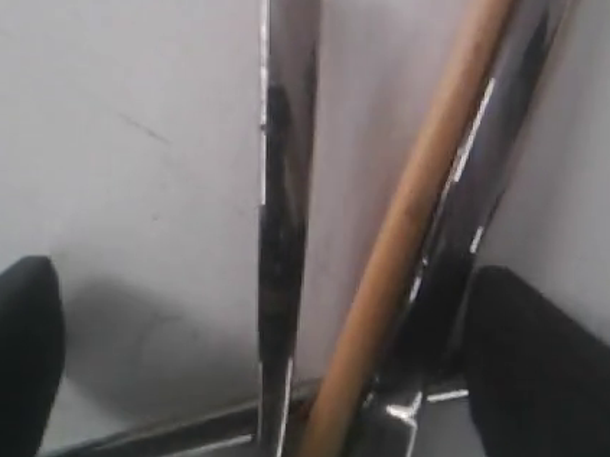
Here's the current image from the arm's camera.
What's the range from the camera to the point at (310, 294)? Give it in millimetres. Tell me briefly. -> The z-distance from the camera to the point at (310, 294) is 141 millimetres.
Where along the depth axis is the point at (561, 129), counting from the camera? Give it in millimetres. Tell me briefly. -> In camera coordinates, the point at (561, 129) has a depth of 145 millimetres.
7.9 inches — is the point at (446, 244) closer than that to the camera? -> Yes.
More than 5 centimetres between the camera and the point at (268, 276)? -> Yes.
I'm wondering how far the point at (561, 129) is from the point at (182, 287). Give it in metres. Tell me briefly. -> distance from the point at (182, 287) to the point at (561, 129) is roughly 0.082 metres
